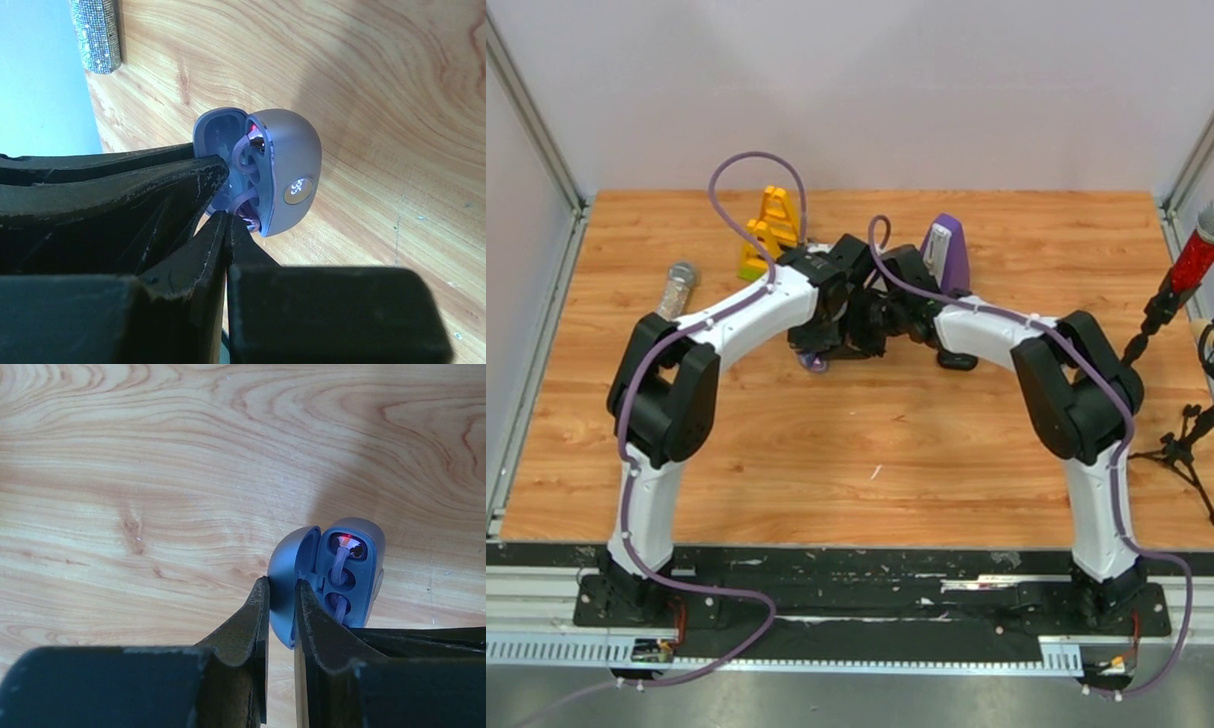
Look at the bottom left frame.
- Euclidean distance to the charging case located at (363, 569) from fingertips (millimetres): 36
